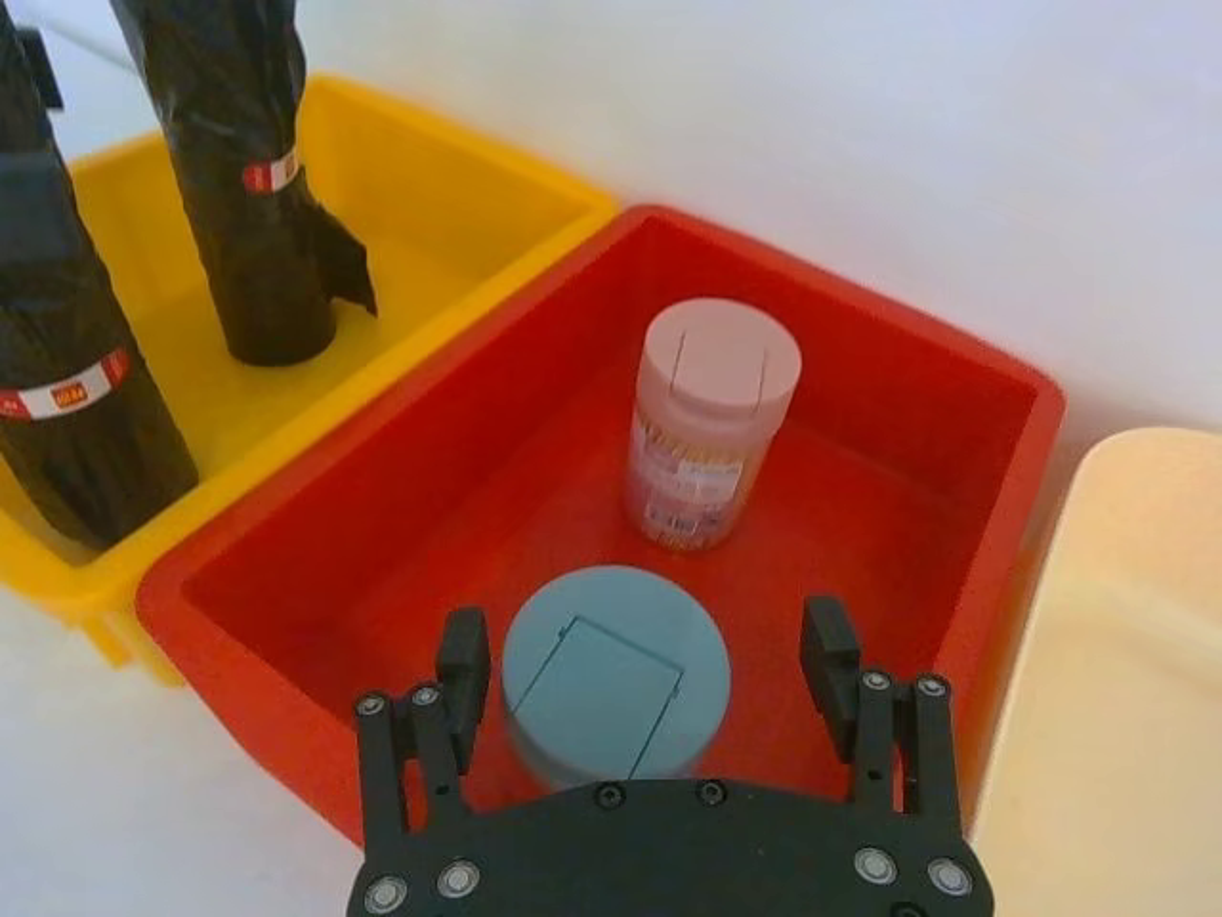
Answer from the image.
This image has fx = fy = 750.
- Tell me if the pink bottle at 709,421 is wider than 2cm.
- yes
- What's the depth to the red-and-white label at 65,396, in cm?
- about 20.5cm
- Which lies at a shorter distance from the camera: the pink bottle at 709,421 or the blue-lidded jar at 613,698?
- the blue-lidded jar
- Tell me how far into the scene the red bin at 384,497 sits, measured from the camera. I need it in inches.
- about 9.3in
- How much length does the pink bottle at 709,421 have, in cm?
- about 8.9cm
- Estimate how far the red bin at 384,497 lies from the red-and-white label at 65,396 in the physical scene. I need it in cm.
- about 9.0cm
